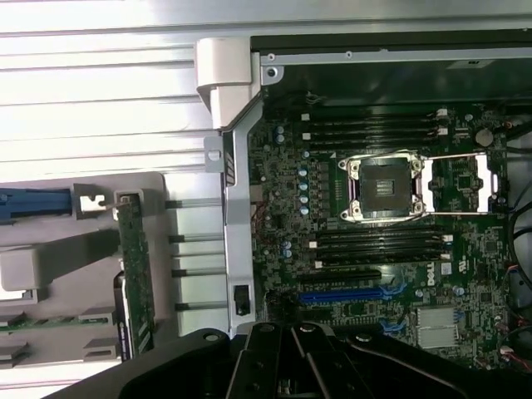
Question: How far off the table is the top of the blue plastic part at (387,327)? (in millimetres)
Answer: Its top is 26 mm up.

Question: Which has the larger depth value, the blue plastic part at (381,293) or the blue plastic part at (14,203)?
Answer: The blue plastic part at (381,293) is farther.

